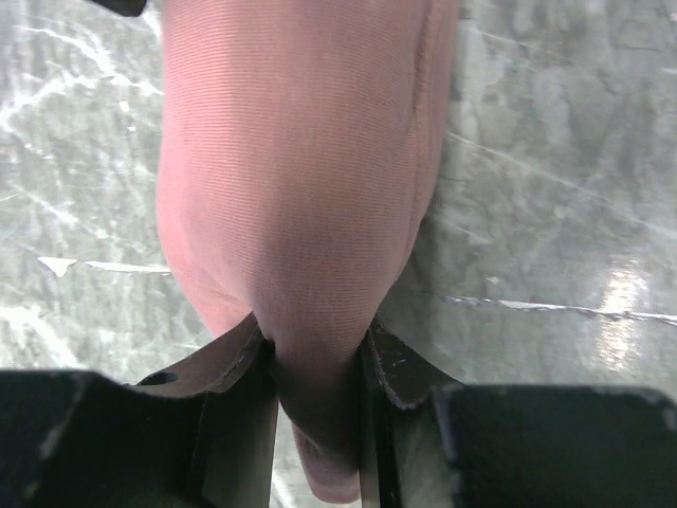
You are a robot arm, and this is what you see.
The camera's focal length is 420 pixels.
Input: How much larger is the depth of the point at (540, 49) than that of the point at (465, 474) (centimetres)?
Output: 10.6 centimeters.
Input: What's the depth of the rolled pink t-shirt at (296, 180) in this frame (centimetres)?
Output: 9.1 centimeters.
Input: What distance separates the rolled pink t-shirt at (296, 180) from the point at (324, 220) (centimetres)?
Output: 1.1 centimeters.
